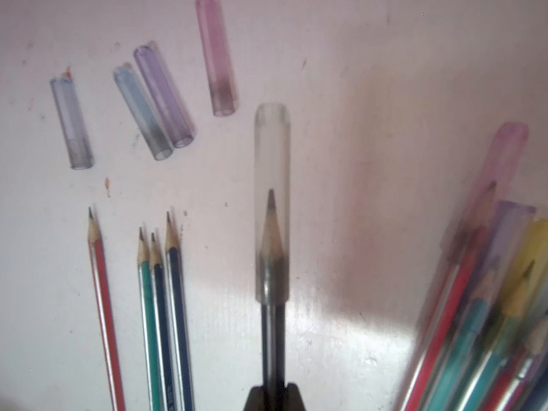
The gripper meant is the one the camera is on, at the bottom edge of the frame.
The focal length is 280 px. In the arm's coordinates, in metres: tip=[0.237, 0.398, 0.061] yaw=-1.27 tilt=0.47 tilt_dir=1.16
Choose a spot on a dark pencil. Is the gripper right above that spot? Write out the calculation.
Dark pencil: pixel (274, 337)
Where the gripper would land: (315, 334)
Gap right in the image ~ 0.001 m
Gap up in the image ~ 0.025 m
Image right, in the arm's axes = (cos(yaw), sin(yaw)) = (cos(-1.27), sin(-1.27)) = (0.296, -0.955)
Image up, in the arm's axes = (-sin(yaw), cos(yaw)) = (0.955, 0.296)
Move = gap right * image right + gap up * image up = 0.001 * (0.296, -0.955) + 0.025 * (0.955, 0.296) = (0.024, 0.006) m
Target = tip + move = (0.237, 0.398) + (0.024, 0.006) = (0.261, 0.404) m
Length of the move = sqrt(0.024**2 + 0.006**2) = 0.025 m
Lined up (within 0.02 m)? 0.025 >= 0.02, so no
